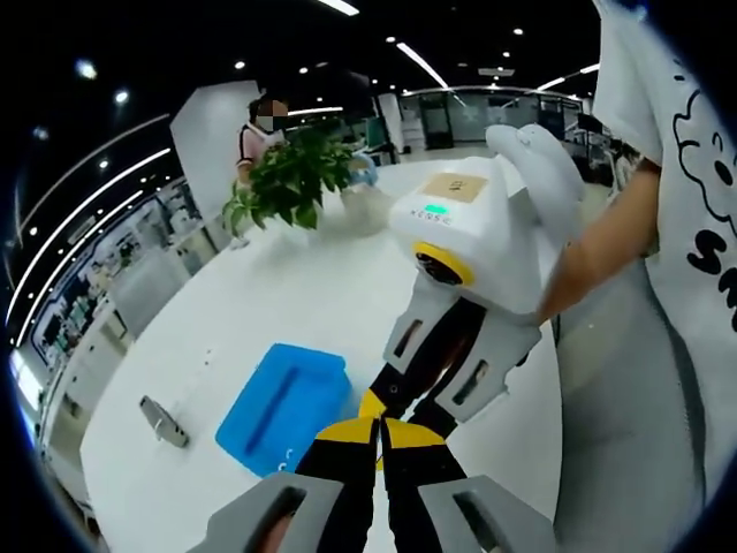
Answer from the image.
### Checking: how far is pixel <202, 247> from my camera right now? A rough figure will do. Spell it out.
Two thousand six hundred seventy-four millimetres

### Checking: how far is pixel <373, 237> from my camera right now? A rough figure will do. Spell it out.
Six hundred thirty-one millimetres

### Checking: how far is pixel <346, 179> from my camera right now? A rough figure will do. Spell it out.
Six hundred five millimetres

